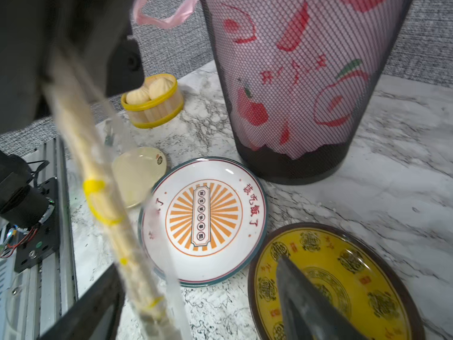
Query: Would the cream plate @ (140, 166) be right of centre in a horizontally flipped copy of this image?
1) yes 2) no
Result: 1
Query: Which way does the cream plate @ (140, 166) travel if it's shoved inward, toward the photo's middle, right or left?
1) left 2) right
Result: 2
